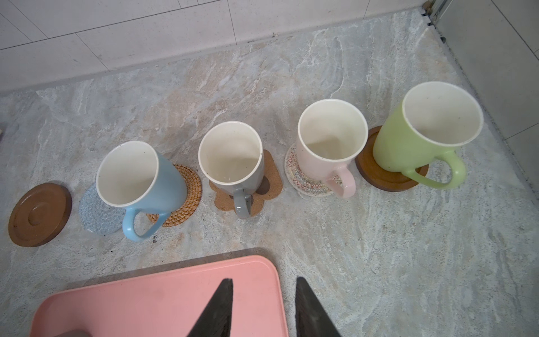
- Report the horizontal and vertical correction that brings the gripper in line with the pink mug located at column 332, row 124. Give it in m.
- Correction is 0.097 meters right and 0.033 meters up.
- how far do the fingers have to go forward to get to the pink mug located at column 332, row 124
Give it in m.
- Still 0.207 meters.
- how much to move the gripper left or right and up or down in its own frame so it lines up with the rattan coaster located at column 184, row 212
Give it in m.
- Shift 0.135 meters left and 0.107 meters down.
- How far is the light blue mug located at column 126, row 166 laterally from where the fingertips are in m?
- Approximately 0.192 meters left.
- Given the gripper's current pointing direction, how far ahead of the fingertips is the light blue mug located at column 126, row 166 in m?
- About 0.182 meters along the axis.
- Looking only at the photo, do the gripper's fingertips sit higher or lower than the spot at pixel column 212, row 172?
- The gripper's fingertips are lower in the photo.
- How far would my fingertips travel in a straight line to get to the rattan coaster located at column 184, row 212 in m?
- Estimated at 0.268 meters.
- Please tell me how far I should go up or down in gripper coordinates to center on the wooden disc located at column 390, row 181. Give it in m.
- Move 0.050 meters down.
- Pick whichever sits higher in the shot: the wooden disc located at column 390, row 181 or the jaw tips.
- The wooden disc located at column 390, row 181 is higher in the shot.
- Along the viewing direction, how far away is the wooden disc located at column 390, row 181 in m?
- It's about 0.301 meters away.
